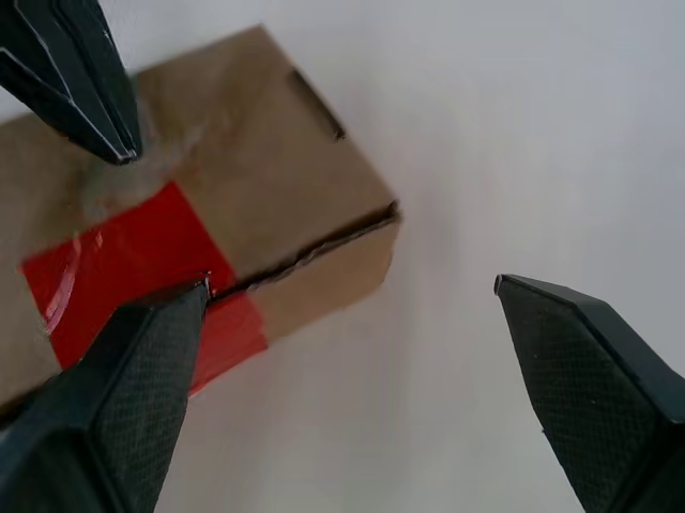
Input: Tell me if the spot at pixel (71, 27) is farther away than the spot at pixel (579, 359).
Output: yes
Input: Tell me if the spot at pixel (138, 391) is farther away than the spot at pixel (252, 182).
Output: no
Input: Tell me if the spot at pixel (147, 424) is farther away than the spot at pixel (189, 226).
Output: no
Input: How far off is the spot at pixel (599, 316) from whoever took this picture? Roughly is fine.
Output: 70 millimetres
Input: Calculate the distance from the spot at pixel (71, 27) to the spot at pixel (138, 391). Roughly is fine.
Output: 92 millimetres
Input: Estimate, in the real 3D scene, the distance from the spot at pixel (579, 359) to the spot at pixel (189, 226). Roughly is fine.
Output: 97 millimetres
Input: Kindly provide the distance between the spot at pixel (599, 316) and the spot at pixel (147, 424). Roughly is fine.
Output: 76 millimetres
